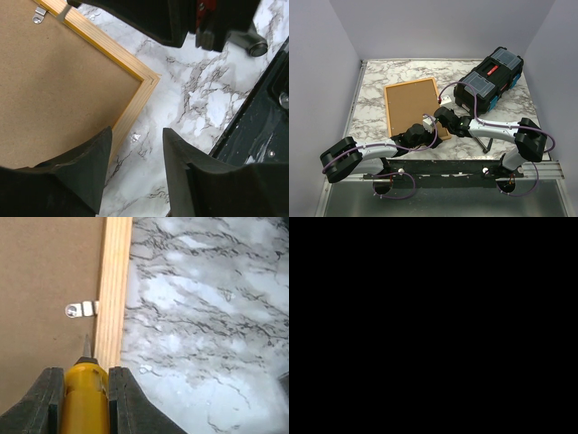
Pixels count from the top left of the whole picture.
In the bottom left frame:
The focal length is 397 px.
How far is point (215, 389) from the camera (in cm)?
24.0
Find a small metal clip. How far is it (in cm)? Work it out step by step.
Location: (79, 311)
Edge pixels: (65, 309), (96, 309)
Apparent size = 96 - 65 = 31 px
Physical size ≈ 1.9 cm
Distance = focal length * physical size / apparent size = 397 * 1.9 / 31 = 24.3 cm
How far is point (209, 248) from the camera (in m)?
0.24
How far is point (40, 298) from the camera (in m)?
0.23
